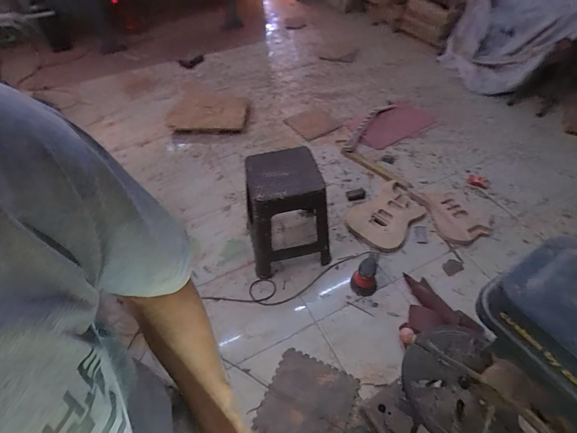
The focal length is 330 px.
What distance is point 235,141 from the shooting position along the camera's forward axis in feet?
6.819

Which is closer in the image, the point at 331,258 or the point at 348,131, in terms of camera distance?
the point at 331,258

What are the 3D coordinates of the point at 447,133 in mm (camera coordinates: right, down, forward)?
(1013, -528, 2124)

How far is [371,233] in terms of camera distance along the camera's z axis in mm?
1628

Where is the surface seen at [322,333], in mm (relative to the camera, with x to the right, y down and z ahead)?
(141, 478, 1360)

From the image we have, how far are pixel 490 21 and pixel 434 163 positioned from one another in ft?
3.719

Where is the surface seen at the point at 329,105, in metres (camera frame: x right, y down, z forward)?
(0.285, -0.780, 2.342)

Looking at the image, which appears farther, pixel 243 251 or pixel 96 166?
pixel 243 251

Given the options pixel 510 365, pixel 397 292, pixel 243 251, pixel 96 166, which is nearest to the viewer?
pixel 96 166

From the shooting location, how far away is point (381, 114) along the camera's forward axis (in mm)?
2229

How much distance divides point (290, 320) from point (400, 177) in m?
1.014

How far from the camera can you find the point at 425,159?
1952 mm

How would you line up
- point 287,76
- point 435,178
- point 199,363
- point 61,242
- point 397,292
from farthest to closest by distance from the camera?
point 287,76 > point 435,178 > point 397,292 > point 199,363 > point 61,242

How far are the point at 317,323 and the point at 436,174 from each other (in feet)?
3.617

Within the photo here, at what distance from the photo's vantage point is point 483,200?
1.756m

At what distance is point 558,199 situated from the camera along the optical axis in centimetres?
170.5

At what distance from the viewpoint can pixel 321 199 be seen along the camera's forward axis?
119.8 cm

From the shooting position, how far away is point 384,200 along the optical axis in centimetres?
172.9

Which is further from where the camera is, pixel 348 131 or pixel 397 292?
pixel 348 131

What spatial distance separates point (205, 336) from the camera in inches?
15.90

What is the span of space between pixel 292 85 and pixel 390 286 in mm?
1766

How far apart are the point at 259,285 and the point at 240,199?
1.699 ft

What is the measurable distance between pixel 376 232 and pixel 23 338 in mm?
1569
